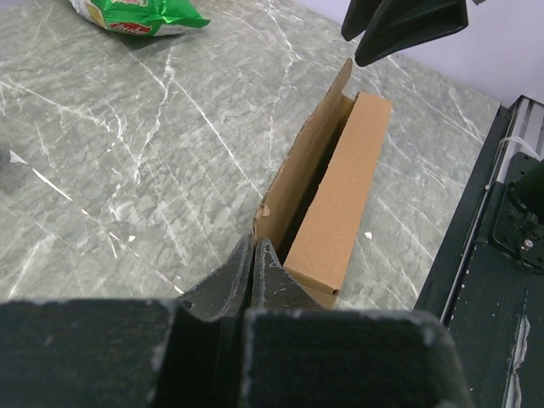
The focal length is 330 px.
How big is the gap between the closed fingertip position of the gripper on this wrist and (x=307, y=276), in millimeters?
30

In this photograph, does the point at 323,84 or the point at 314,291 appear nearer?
the point at 314,291

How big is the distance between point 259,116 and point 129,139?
16.8 cm

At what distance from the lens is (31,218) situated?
312 millimetres

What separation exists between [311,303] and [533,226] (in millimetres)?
442

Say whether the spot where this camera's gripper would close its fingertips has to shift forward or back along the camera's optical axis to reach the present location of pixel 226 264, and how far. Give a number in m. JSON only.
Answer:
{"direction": "back", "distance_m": 0.041}

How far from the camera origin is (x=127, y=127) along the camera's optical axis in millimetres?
399

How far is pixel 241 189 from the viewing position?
373 millimetres

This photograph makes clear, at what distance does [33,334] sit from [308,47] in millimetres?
633

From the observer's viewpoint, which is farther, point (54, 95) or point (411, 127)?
point (411, 127)

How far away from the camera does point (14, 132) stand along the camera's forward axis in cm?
36.7

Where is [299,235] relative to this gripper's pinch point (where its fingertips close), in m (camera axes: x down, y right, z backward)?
(-0.002, 0.021, -0.025)

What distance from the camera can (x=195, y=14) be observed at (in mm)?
521

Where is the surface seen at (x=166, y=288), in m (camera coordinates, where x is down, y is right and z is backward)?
(0.073, -0.093, -0.296)

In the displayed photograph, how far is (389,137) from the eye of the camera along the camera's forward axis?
472 mm

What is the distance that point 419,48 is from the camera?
639 mm

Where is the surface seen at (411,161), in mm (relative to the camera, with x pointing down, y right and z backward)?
(-60, 190, -447)

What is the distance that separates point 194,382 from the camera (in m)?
0.05

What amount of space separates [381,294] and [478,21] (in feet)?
1.74

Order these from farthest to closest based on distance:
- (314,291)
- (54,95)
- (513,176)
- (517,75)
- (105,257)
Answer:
(517,75), (513,176), (54,95), (105,257), (314,291)

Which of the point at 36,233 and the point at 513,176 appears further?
the point at 513,176

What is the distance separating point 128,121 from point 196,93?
0.10 metres

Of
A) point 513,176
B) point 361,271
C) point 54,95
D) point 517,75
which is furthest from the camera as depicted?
point 517,75

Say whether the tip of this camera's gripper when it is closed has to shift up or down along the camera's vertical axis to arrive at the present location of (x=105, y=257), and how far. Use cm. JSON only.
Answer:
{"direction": "down", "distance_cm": 3.0}

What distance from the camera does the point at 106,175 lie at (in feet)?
1.16

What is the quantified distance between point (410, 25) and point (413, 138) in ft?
0.85

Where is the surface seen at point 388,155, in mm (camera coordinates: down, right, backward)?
(-69, 159, -447)
